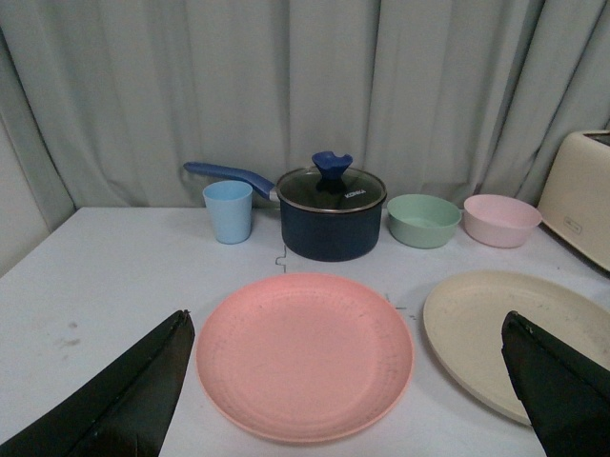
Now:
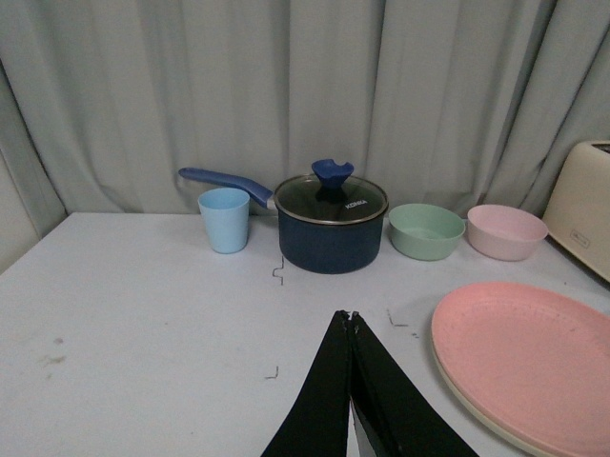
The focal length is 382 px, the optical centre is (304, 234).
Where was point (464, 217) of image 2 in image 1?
[461, 207]
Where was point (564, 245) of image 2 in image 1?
[558, 232]
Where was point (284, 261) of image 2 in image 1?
[286, 250]
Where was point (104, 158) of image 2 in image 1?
[111, 153]
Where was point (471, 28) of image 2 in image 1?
[464, 22]
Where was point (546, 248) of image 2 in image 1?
[540, 234]
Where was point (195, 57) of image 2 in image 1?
[199, 54]
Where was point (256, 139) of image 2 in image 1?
[258, 133]
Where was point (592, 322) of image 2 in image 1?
[581, 303]
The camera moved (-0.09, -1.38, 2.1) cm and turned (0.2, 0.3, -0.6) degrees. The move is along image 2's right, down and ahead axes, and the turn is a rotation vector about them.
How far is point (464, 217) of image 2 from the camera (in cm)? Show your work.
Same point in image 1: (461, 207)
Lens distortion: small
Without the rotation = (461, 207) rotated by (-0.2, -0.3, 0.6) degrees = (459, 210)
Disparity in y = 210 − 217 = -7 px, too small to triangulate
Depth by eye ≈ 68.5 cm
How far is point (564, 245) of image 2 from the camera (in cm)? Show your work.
Same point in image 1: (558, 232)
Lens distortion: small
Without the rotation = (558, 232) rotated by (-0.2, -0.3, 0.6) degrees = (555, 236)
Disparity in x = 555 − 564 = -9 px, too small to triangulate
Depth by eye ≈ 60.4 cm
